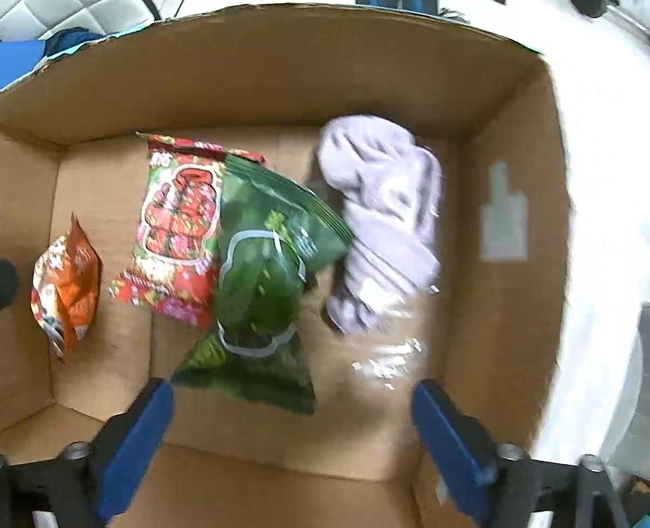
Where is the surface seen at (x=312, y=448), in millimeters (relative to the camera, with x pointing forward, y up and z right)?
(198, -124, -6)

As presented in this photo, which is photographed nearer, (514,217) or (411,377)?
(514,217)

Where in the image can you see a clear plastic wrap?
(391, 357)

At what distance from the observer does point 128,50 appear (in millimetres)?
106

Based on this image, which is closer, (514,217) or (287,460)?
(514,217)

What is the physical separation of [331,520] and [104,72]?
0.907ft

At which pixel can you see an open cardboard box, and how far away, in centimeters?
(509,153), 12.7 centimeters

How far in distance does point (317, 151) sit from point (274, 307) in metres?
0.100

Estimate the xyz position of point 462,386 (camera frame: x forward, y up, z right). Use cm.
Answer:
(15.3, -6.1, 7.3)

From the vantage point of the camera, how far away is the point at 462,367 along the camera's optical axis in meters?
0.158

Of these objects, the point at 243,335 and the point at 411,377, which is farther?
the point at 411,377

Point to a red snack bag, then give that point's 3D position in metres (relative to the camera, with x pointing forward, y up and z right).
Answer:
(176,228), at (0.179, 0.022, -0.086)

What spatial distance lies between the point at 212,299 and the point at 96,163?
15.3 centimetres

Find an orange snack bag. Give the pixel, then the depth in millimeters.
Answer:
(69, 282), 171 millimeters

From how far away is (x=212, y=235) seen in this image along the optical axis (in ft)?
0.592

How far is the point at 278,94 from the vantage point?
159 mm

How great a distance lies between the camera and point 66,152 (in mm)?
207

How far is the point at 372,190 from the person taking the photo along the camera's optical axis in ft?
0.501

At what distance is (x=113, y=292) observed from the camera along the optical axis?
0.594 feet

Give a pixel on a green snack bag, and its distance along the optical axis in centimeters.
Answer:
(267, 271), 15.7 centimeters

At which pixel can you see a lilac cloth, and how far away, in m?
[380, 207], 0.153 m

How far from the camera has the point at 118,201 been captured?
20.4 centimetres

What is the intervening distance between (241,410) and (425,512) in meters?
0.138
